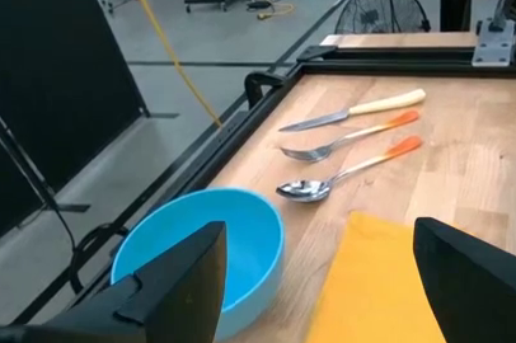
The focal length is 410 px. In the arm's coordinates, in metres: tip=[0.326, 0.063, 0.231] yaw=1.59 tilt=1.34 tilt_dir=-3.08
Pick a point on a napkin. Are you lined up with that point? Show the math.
Napkin: pixel (379, 296)
Spot straight below the gripper: below the picture
Error right in the picture ≈ 0.038 m
Error up in the picture ≈ 0.146 m
Picture right, in the arm's axes = (cos(yaw), sin(yaw)) = (cos(1.59), sin(1.59)) = (-0.019, 1.000)
Picture up, in the arm's axes = (-sin(yaw), cos(yaw)) = (-1.000, -0.019)
Move = error right × picture right + error up × picture up = 0.038 × (-0.019, 1.000) + 0.146 × (-1.000, -0.019) = (-0.147, 0.035) m
Target = tip + move = (0.326, 0.063) + (-0.147, 0.035) = (0.179, 0.098) m
Distance to move = √((-0.147)² + 0.035²) = 0.151 m
Lined up (within 0.02 m)? 0.151 ≥ 0.02, so no
